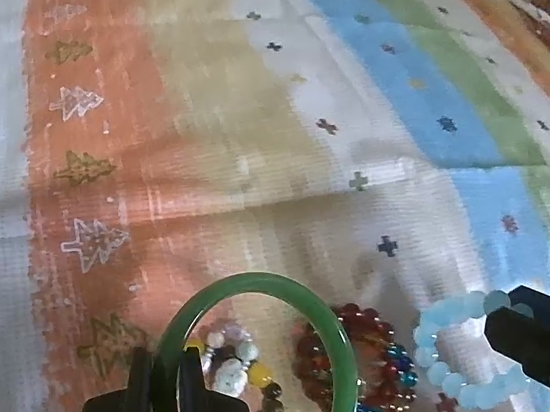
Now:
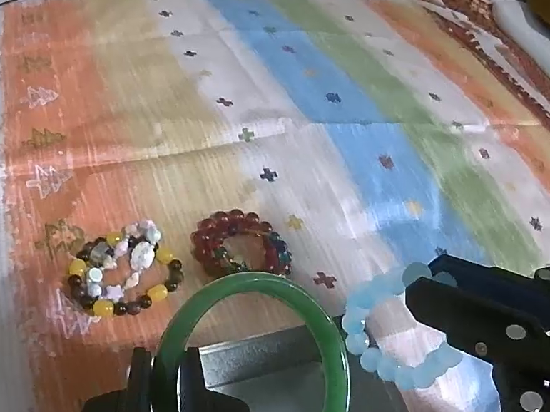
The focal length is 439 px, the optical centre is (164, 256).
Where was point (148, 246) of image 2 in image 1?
[239, 368]
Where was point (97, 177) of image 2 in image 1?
[163, 242]
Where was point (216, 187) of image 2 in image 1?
[324, 265]
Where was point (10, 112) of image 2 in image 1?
[36, 123]
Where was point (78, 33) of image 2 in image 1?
[126, 8]
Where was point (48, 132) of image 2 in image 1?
[90, 159]
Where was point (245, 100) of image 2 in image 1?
[352, 124]
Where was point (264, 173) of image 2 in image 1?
[382, 243]
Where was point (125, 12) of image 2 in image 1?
out of view
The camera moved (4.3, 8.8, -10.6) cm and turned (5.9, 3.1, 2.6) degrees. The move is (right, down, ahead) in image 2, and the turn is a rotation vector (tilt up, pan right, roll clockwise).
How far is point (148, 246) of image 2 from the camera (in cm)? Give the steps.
Same point in image 1: (239, 368)
Lens distortion: small
Without the rotation = (239, 368) rotated by (-5.9, -3.1, -2.6) degrees = (223, 413)
Shift in y = 413 - 246 = 167 px
Pixels from centre = 413 - 256 = 157 px
Depth = (focal length * move down - pixels from centre * move ahead) / shift = (439 * 8.8 - 157 * (-10.6)) / 167 = (3863.2 - (-1664.2)) / 167 = 5527.4 / 167 = 33.1 cm
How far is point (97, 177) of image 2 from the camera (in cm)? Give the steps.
Same point in image 1: (163, 242)
Lens distortion: small
Without the rotation = (163, 242) rotated by (-5.9, -3.1, -2.6) degrees = (140, 288)
Shift in y = 288 - 177 = 111 px
Pixels from centre = 288 - 256 = 32 px
Depth = (focal length * move down - pixels from centre * move ahead) / shift = (439 * 8.8 - 32 * (-10.6)) / 111 = (3863.2 - (-339.2)) / 111 = 4202.4 / 111 = 37.9 cm
